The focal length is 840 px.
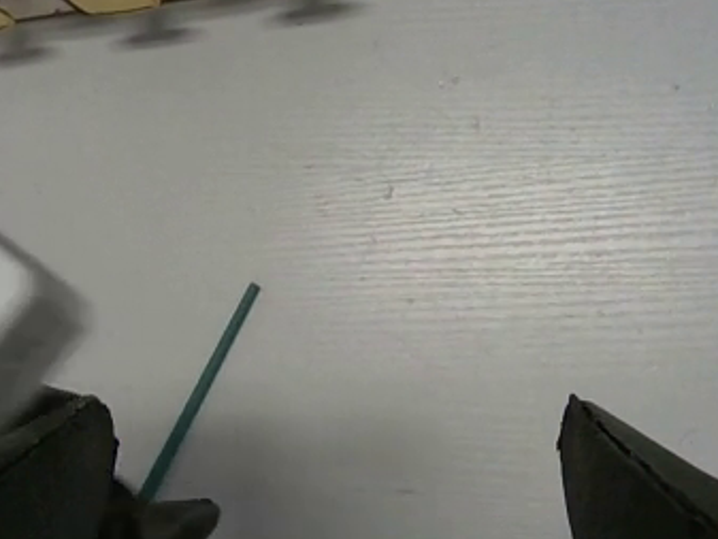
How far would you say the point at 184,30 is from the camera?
411 millimetres

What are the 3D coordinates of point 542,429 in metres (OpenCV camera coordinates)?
(0.074, 0.065, 0.333)

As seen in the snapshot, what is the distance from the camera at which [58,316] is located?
18.4 centimetres

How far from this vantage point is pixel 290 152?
38.4 cm

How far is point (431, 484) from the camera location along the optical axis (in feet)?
1.125

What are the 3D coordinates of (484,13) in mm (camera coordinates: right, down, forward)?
(54, -110, 367)

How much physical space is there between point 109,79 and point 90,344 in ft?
0.428

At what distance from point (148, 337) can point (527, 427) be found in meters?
0.180

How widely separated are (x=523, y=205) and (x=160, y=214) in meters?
0.170

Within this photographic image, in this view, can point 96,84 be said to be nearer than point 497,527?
No

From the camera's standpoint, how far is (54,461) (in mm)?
121

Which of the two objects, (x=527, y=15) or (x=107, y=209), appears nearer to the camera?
(x=527, y=15)

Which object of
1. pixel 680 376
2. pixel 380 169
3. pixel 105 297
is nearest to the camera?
pixel 680 376

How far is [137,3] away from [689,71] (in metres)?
0.243

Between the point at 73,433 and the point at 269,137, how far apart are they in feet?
0.898

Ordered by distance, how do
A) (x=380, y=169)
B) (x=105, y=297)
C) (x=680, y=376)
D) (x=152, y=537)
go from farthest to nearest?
(x=105, y=297) → (x=380, y=169) → (x=680, y=376) → (x=152, y=537)

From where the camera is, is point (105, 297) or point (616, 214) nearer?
point (616, 214)

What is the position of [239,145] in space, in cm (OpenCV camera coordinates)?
(-5.5, -5.7, 39.3)

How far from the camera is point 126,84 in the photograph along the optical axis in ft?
1.364

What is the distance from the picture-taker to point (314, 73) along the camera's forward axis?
38.7cm

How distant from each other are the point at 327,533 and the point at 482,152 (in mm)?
176

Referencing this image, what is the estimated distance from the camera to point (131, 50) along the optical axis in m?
0.418

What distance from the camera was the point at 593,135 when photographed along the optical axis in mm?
345
